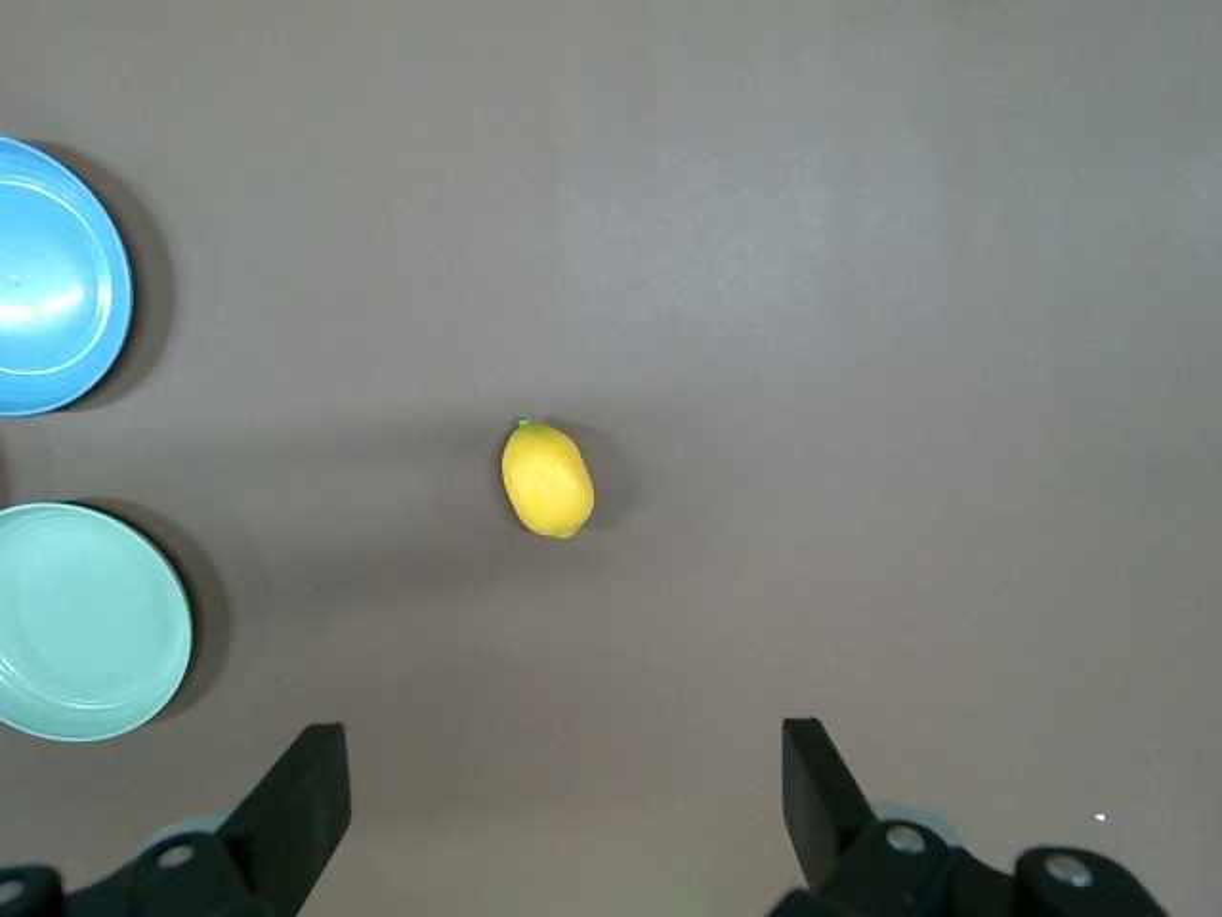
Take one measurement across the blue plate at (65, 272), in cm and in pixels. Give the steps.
Physical size ≈ 16.8 cm
Edge pixels: (66, 169), (66, 404)
Size in the image = 404 - 169 = 235 px
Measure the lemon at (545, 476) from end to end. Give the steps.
Physical size ≈ 8.9 cm
Edge pixels: (523, 421), (569, 535)
Size in the image = sqrt((569 - 523)^2 + (535 - 421)^2) = 123 px
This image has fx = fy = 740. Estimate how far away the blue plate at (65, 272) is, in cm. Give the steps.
Depth = focal length * physical size / size in the image = 740 * 16.8 / 235 = 52.9 cm
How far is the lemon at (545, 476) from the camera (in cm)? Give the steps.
Depth = focal length * physical size / size in the image = 740 * 8.9 / 123 = 53.5 cm
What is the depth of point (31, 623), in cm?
59.2
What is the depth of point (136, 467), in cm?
57.9
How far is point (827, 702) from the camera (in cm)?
61.9
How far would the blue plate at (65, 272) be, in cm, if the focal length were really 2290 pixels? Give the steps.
Depth = focal length * physical size / size in the image = 2290 * 16.8 / 235 = 163.7 cm
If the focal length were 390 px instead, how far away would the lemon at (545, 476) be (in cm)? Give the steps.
Depth = focal length * physical size / size in the image = 390 * 8.9 / 123 = 28.2 cm
